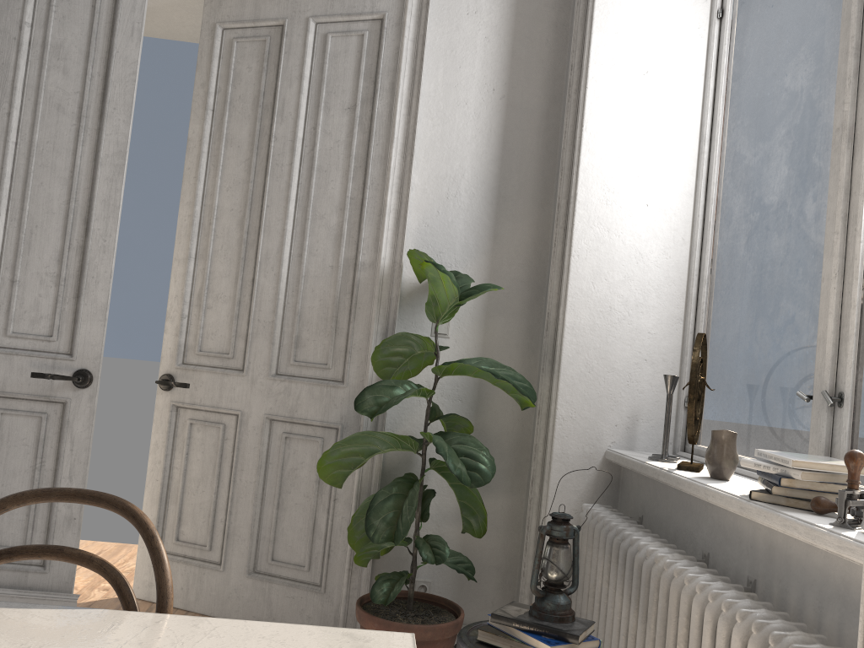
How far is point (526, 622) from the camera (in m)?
1.808
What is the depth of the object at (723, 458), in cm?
212.8
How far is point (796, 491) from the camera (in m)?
1.746
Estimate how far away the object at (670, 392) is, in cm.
251.2
